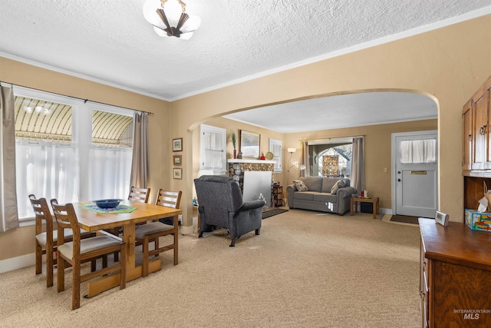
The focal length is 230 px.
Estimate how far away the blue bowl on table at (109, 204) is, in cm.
277.7
